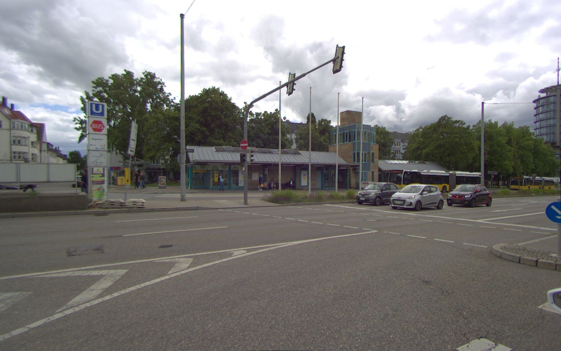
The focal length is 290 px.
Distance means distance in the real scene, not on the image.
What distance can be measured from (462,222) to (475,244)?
4.50 m

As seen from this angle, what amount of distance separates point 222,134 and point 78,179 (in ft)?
125

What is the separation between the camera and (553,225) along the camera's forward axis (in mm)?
10244

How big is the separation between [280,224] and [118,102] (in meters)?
52.6

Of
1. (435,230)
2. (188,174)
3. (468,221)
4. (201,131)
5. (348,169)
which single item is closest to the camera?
(435,230)

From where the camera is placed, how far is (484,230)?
887 centimetres

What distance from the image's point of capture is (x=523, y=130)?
72.2 m

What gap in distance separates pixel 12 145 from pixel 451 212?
3154 inches

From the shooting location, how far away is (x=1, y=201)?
10958 millimetres

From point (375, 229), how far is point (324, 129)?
2315 inches

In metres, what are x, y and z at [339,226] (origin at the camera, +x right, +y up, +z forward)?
(1.75, -1.44, 8.86)

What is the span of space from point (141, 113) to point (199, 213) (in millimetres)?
51292

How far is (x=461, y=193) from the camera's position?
64.7 ft

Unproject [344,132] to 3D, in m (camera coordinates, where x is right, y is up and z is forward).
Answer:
(8.91, 6.31, 41.84)

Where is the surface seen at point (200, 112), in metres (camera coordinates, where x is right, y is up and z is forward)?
(-13.53, 10.30, 47.20)

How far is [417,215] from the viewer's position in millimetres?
12442

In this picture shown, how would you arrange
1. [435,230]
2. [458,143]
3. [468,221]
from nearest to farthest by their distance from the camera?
[435,230] → [468,221] → [458,143]

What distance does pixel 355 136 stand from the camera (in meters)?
39.8

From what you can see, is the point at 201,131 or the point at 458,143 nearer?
the point at 201,131

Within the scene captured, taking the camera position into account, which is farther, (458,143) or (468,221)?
(458,143)

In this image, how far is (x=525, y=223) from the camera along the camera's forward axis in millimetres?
10735

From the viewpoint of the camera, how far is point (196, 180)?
101 ft

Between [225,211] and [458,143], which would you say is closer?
[225,211]
